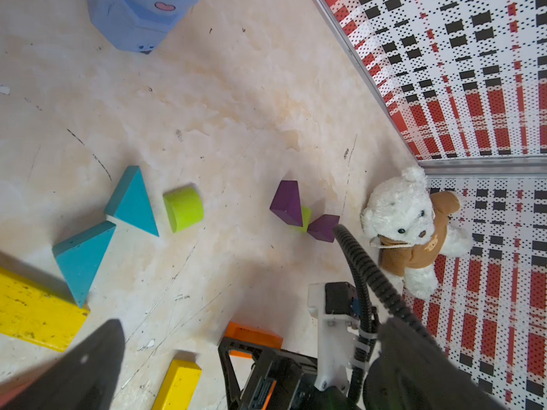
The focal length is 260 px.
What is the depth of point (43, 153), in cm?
19.2
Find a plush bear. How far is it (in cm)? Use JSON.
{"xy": [404, 215], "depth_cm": 46.4}
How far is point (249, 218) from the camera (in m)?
0.32
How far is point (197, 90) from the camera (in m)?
0.27
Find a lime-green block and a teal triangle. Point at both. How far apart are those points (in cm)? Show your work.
Lime-green block: pixel (182, 202), depth ~ 24.9 cm
Teal triangle: pixel (78, 252), depth ~ 18.3 cm
Offset across the image ~ 6.3 cm
Depth offset = 24.9 - 18.3 = 6.6 cm
Distance = sqrt(offset across the image**2 + depth offset**2) = sqrt(6.3**2 + 6.6**2) = 9.1 cm
